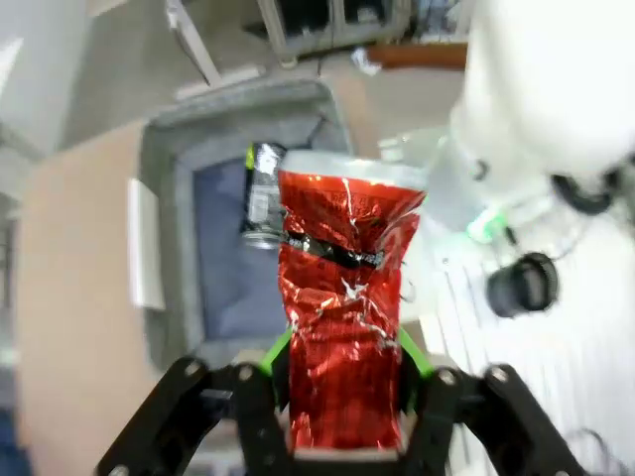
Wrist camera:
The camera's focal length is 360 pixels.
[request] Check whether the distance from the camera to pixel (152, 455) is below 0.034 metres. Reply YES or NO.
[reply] NO.
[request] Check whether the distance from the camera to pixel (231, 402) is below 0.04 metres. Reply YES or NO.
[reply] NO.
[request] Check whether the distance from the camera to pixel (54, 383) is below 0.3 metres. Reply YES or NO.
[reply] NO.
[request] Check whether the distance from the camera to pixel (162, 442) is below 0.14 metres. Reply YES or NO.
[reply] YES.
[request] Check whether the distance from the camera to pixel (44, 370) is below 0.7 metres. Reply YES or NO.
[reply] YES.
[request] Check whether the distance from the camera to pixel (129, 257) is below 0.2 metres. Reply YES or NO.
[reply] NO.
